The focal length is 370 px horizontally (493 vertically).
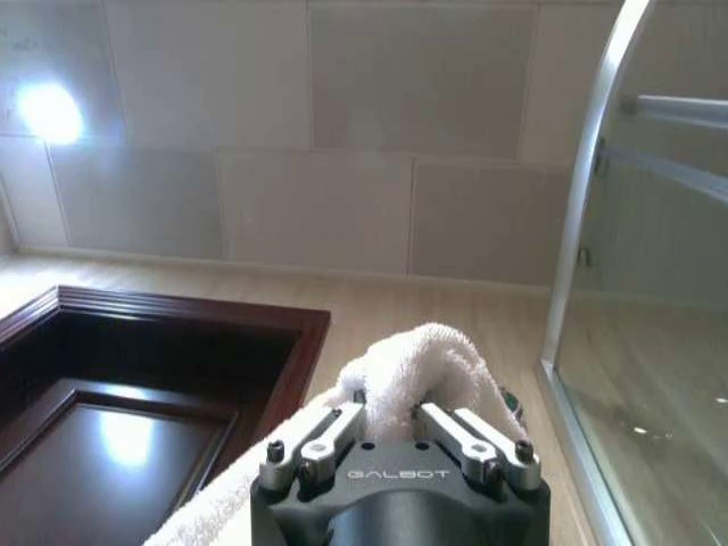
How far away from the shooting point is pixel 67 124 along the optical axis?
1.164 metres

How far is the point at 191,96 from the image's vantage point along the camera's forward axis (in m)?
1.089

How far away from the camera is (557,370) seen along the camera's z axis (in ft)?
2.576

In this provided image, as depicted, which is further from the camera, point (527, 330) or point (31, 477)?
point (527, 330)

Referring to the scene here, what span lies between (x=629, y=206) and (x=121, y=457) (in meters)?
1.049

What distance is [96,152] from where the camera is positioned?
1180mm

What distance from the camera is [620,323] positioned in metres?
0.631

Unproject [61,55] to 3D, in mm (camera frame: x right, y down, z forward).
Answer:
(-922, -505, 1102)

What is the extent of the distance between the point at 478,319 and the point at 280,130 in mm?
703

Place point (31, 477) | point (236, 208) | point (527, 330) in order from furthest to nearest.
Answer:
point (236, 208) > point (527, 330) > point (31, 477)

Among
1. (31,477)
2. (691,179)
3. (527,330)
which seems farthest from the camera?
(527,330)

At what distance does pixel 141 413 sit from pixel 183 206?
0.524 meters

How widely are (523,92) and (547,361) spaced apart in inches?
21.00

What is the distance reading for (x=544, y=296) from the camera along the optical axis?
3.675ft

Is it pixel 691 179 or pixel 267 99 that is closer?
pixel 691 179

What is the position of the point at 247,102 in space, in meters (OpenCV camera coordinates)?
(-0.354, -0.387, 1.077)

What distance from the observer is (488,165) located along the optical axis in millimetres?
1040

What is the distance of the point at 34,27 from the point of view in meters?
1.088

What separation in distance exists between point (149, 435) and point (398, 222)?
0.770 metres

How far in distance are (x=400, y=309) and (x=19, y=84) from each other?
1291 millimetres

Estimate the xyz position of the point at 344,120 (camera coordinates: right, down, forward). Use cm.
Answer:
(-6.9, -34.2, 105.6)

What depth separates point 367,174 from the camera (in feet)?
3.582

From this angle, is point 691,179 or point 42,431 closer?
point 691,179
